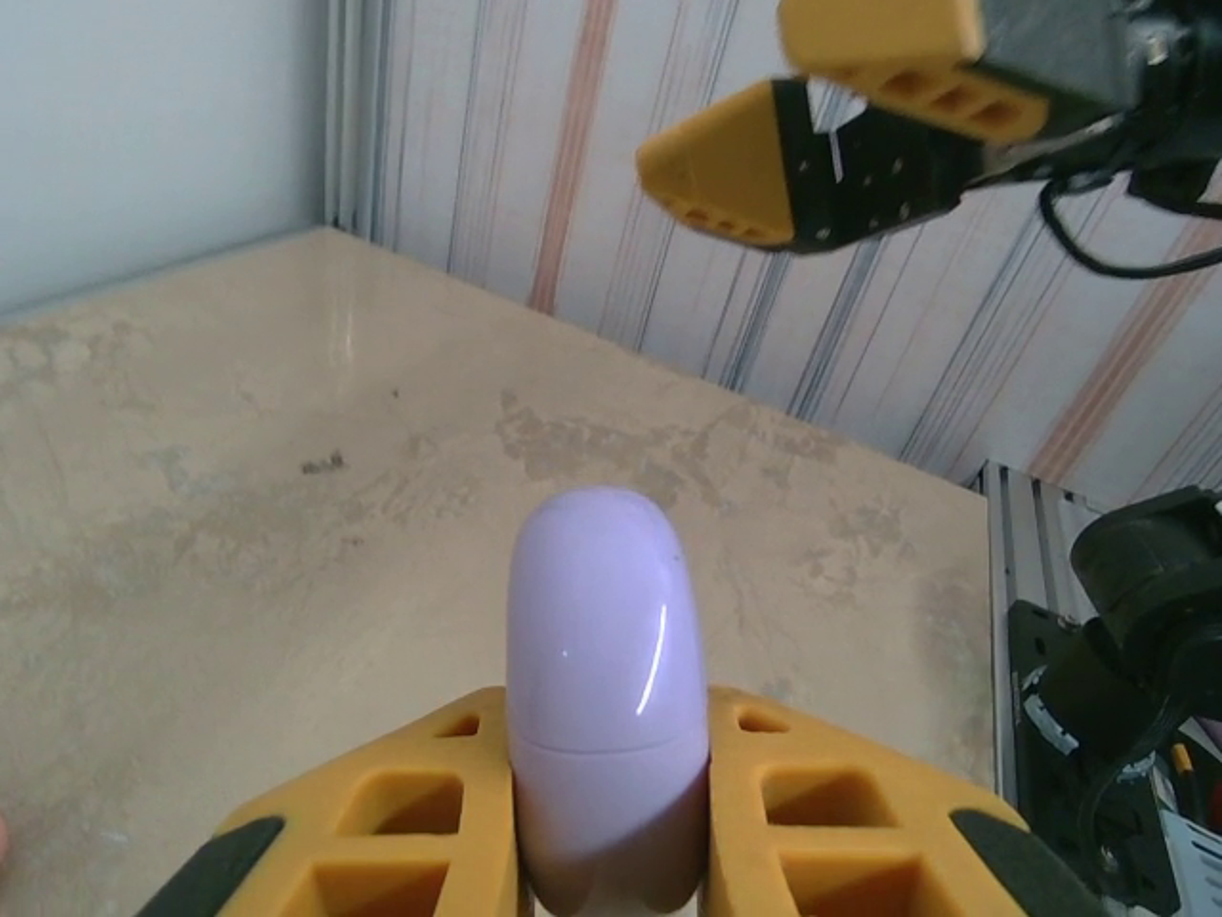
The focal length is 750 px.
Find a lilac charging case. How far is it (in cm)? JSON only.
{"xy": [596, 669], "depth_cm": 6.8}
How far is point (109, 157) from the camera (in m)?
0.652
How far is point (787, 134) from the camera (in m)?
0.267
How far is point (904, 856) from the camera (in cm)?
5.7
